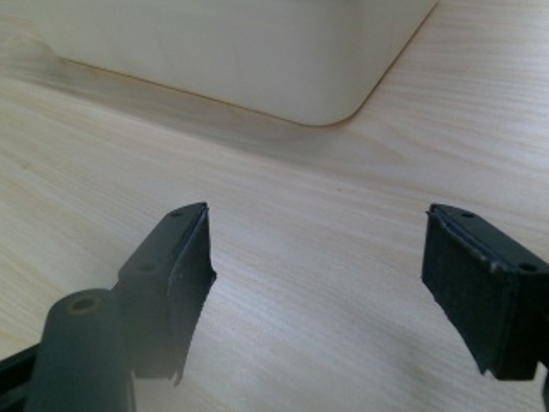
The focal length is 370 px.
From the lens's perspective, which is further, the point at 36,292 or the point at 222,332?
the point at 36,292

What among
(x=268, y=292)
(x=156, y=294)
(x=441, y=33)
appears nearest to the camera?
(x=156, y=294)

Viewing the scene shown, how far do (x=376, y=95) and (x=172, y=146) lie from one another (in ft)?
0.41

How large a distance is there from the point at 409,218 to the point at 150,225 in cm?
12.2

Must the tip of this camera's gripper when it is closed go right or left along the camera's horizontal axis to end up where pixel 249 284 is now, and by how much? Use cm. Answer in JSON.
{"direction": "left", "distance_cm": 2.2}

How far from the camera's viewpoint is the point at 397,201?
0.17 metres

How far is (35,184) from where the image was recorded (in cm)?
22.0

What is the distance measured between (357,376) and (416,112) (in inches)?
5.66

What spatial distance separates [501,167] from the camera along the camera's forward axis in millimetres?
171

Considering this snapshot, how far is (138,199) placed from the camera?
0.20m

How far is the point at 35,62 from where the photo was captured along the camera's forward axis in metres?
0.32

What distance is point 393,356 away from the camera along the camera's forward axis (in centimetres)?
12.8

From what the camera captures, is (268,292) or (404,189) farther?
(404,189)

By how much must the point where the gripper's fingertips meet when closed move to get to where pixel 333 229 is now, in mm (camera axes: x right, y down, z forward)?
(15, 2, 53)

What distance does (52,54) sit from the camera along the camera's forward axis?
328 millimetres

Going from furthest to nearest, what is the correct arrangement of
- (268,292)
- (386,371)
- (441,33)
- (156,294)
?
(441,33), (268,292), (386,371), (156,294)

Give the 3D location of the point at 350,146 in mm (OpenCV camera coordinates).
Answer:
(40, -31, 196)

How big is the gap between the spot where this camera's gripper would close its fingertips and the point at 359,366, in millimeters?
53

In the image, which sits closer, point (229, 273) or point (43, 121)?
point (229, 273)

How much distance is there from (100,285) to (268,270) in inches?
3.02

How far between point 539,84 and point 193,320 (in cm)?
22.2

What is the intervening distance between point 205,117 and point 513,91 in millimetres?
178

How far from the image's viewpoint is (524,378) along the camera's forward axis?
0.233ft

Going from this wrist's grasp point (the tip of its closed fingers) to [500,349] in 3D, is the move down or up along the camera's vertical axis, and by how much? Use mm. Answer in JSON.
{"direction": "down", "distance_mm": 19}

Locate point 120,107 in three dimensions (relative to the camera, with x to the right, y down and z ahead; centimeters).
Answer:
(-10.5, -6.7, 25.6)

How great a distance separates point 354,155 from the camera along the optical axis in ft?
0.63

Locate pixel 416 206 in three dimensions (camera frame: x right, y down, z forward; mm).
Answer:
(64, 0, 165)
